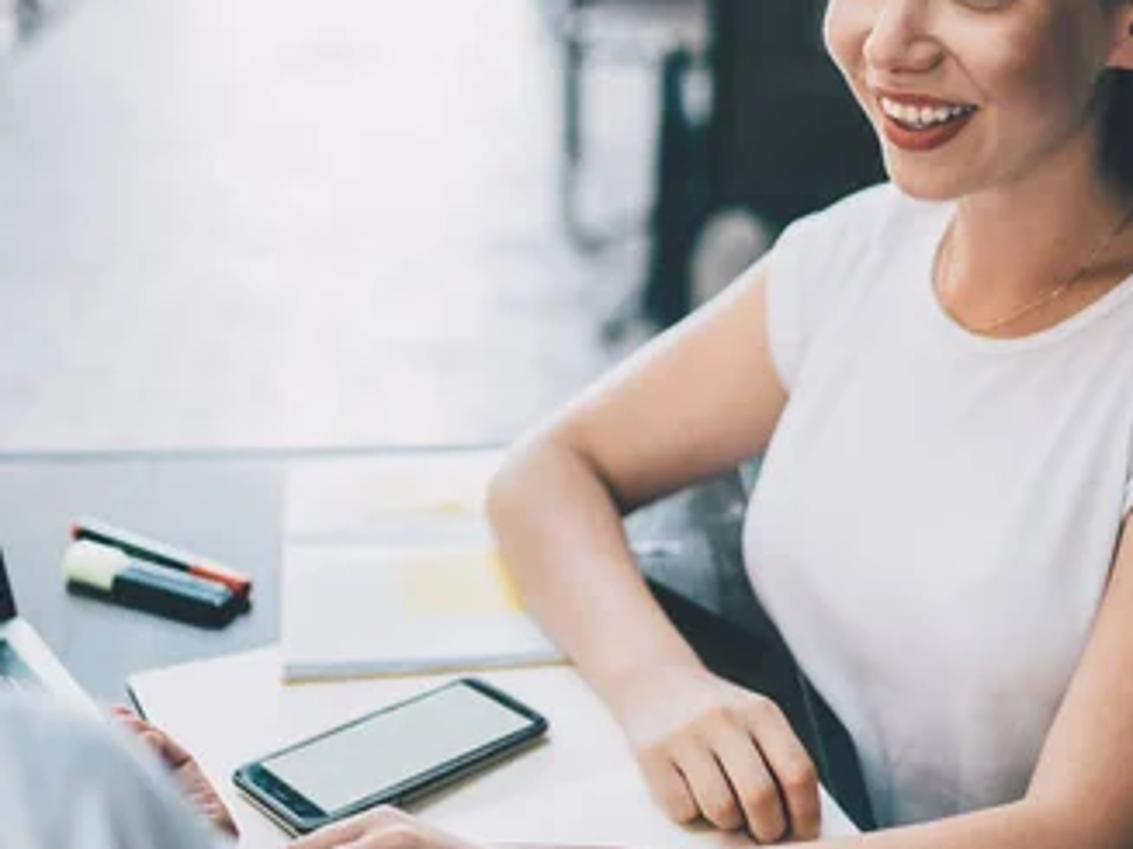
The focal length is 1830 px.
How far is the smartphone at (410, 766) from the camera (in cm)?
99.9
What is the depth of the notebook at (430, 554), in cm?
121.7
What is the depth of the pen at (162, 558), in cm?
123.8
